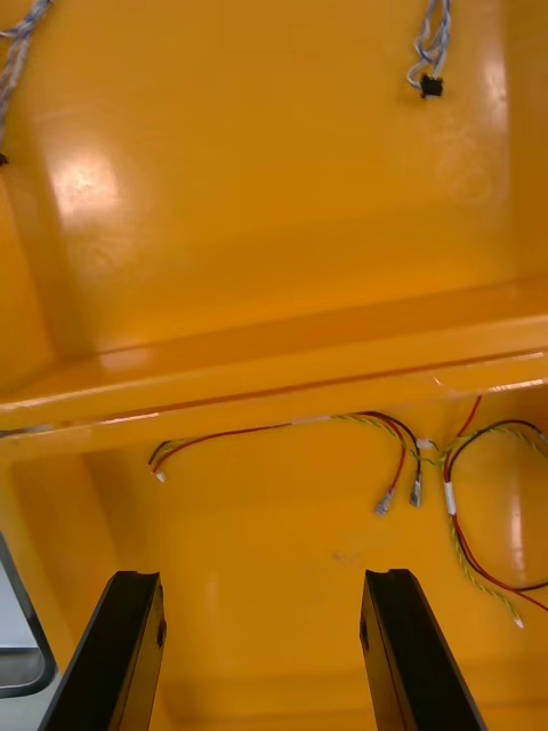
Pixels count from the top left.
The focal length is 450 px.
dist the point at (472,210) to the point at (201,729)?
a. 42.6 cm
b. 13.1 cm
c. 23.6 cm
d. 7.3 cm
a
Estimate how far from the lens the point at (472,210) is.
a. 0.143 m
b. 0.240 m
b
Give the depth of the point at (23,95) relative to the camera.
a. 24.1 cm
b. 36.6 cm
a
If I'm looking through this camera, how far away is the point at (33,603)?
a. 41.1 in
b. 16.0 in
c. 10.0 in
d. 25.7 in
c
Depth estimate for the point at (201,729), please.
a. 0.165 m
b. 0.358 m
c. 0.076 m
b
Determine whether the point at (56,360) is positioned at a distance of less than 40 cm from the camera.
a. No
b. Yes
b
